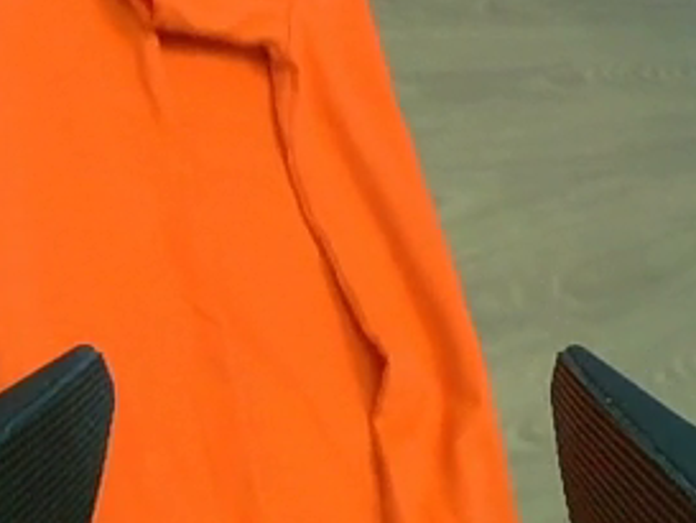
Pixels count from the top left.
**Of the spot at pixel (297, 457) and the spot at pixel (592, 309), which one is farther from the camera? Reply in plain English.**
The spot at pixel (592, 309), by depth.

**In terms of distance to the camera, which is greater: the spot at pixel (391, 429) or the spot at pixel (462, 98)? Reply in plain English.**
Looks like the spot at pixel (462, 98).

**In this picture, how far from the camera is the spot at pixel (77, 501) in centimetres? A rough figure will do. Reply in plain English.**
Roughly 13 cm.

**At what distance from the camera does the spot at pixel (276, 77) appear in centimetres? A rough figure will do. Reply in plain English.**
About 52 cm.

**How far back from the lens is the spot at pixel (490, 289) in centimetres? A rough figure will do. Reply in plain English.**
The spot at pixel (490, 289) sits about 55 cm away.

